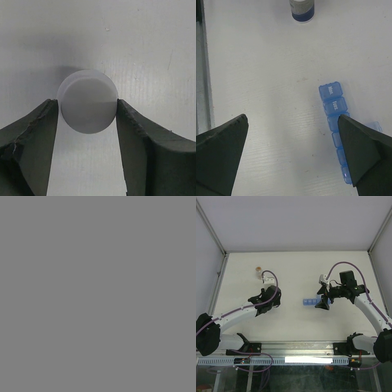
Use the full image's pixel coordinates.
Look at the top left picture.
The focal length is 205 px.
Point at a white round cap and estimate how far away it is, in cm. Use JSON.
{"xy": [87, 98], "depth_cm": 14.2}
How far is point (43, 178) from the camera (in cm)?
10.6
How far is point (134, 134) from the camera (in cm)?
8.7
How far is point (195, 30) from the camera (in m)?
0.23
